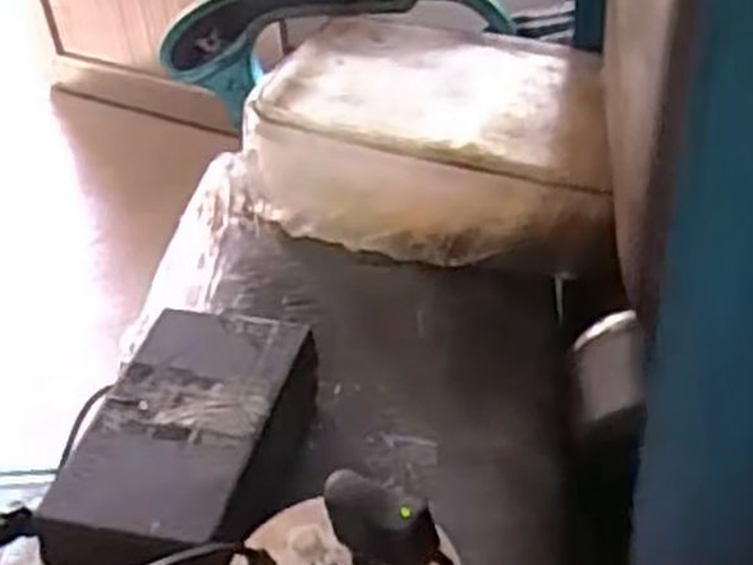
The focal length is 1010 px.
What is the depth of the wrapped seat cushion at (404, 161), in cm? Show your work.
Endpoints: (242, 117), (609, 168)
Actual size ≈ 32.2 cm
Size in the image = √((609 − 242)² + (168 − 117)²) = 371 px
Depth = focal length × actual size ÷ size in the image = 1010 × 32.2 ÷ 371 = 87.7 cm
